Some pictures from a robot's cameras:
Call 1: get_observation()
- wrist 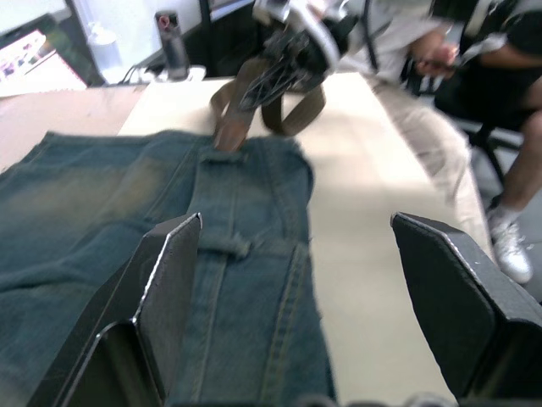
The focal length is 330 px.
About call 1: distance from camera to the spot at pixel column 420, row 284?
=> 3.3 in
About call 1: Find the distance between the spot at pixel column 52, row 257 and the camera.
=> 11.1 in
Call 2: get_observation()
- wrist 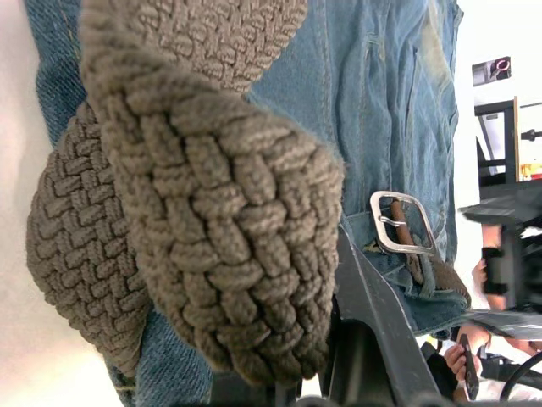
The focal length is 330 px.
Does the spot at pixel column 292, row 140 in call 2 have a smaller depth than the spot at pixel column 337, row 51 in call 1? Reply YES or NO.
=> YES
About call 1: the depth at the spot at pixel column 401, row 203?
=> 12.9 in
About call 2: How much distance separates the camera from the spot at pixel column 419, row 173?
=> 12.1 in
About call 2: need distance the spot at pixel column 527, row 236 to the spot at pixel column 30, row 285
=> 10.1 in
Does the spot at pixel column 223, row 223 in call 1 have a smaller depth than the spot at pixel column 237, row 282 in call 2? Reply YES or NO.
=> NO
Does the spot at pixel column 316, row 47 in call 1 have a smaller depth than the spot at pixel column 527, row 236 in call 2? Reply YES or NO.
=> NO
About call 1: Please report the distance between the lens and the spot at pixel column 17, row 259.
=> 11.2 in
